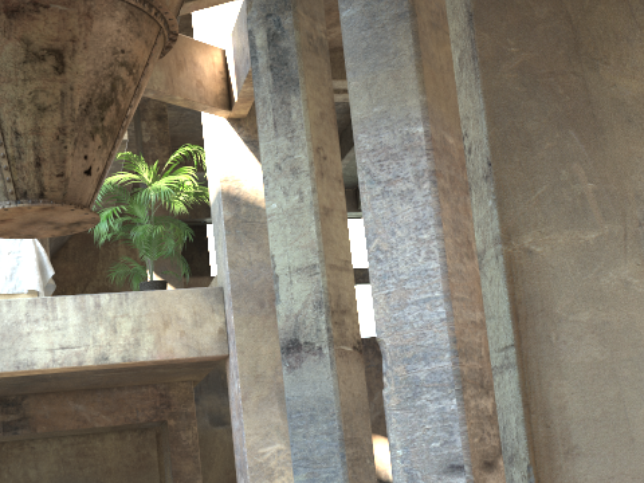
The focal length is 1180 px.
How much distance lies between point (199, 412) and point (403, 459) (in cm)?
2444

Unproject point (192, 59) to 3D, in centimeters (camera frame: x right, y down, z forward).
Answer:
(-124, -175, 1185)

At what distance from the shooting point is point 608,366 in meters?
5.16

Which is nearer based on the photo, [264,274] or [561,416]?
[561,416]

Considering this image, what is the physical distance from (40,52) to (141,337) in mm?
5325

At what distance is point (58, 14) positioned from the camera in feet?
23.2

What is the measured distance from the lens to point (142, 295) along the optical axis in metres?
12.1

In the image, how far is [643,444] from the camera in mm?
5106

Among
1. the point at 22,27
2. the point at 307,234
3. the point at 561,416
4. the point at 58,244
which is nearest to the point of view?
the point at 561,416

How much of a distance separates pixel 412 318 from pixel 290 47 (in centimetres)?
250

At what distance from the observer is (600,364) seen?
5.15 metres

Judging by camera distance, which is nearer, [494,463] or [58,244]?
[494,463]

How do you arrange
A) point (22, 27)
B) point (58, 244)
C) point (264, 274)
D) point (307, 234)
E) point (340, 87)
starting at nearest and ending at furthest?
point (307, 234) < point (22, 27) < point (264, 274) < point (340, 87) < point (58, 244)

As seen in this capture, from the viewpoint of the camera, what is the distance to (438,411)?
4.21 m

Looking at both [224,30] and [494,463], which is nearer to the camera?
[494,463]

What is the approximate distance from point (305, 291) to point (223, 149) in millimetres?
6260

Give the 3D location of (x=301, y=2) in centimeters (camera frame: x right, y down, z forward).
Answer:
(-10, -128, 648)

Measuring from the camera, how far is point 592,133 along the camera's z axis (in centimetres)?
541

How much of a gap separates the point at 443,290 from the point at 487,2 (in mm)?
1763

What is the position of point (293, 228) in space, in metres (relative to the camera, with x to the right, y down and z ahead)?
(-0.15, -0.06, 6.24)

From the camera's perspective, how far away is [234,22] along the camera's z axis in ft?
41.3

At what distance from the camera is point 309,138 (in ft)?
20.6

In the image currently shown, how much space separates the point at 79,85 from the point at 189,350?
5.24 metres
